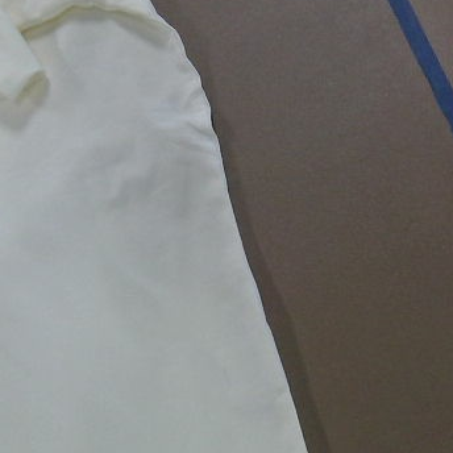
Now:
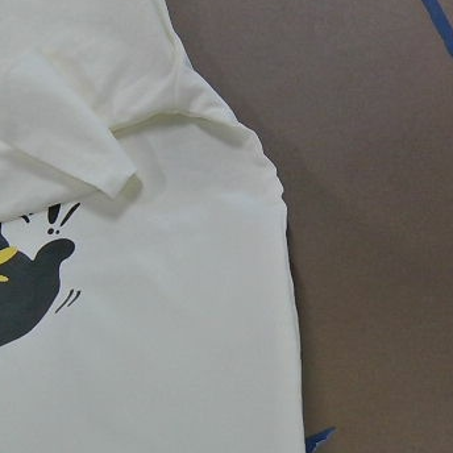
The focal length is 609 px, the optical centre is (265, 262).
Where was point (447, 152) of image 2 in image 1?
[443, 265]
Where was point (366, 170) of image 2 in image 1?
[337, 286]
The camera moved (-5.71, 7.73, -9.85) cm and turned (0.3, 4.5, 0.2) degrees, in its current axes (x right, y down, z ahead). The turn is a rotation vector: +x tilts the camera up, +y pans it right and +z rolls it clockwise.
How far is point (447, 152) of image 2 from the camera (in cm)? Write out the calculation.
In image 1: (443, 265)
Lens distortion: small
Without the rotation = (443, 265) rotated by (-0.3, -4.5, -0.2) degrees = (392, 268)
Parallax in y = 268 - 152 = 116 px
Pixels from centre = 268 - 262 = 6 px
Depth = (focal length * move down - pixels from centre * move ahead) / parallax = (609 * 7.73 - 6 * (-9.85)) / 116 = (4707.57 - (-59.1)) / 116 = 4766.67 / 116 = 41.1 cm
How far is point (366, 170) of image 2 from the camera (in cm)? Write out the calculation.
In image 1: (337, 286)
Lens distortion: small
Without the rotation = (337, 286) rotated by (-0.3, -4.5, -0.2) degrees = (289, 289)
Parallax in y = 289 - 170 = 119 px
Pixels from centre = 289 - 262 = 27 px
Depth = (focal length * move down - pixels from centre * move ahead) / parallax = (609 * 7.73 - 27 * (-9.85)) / 119 = (4707.57 - (-265.95)) / 119 = 4973.52 / 119 = 41.8 cm
